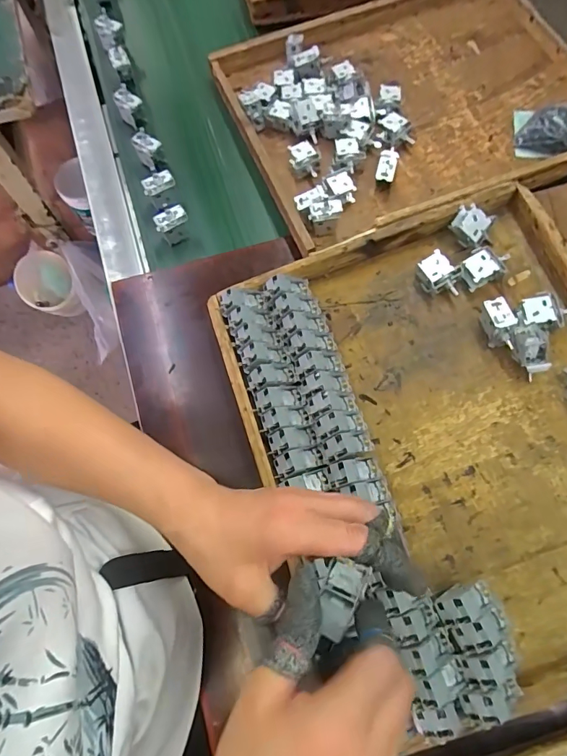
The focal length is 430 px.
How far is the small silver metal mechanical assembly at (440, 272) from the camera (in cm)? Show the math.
Endpoints: (436, 249), (436, 294)
True span: about 5.2 cm
Span in the image = 294 - 249 = 45 px
Depth = focal length * true span / span in the image = 430 * 5.2 / 45 = 49.7 cm
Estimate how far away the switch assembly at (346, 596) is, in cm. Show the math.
Endpoints: (355, 562), (321, 637)
True span: about 5.1 cm
Span in the image = sqrt((355 - 321)^2 + (637 - 562)^2) = 82 px
Depth = focal length * true span / span in the image = 430 * 5.1 / 82 = 26.7 cm
